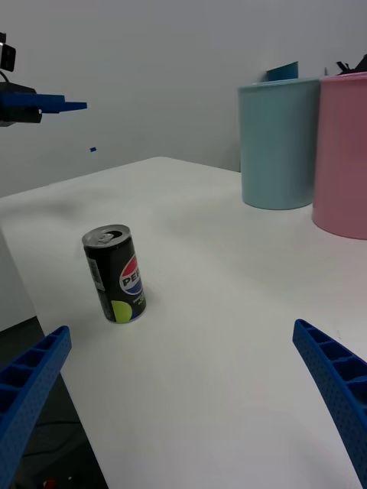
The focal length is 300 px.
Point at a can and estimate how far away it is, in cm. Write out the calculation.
Location: (116, 274)
Endpoints: (103, 226), (127, 322)
Apparent size = √((127 - 103)² + (322 - 226)²) = 99 px
Physical size ≈ 11.4 cm
Distance = focal length · physical size / apparent size = 300 · 11.4 / 99 = 34.5 cm
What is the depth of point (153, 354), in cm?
30.2
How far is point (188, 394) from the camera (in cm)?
25.8
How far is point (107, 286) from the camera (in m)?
0.322
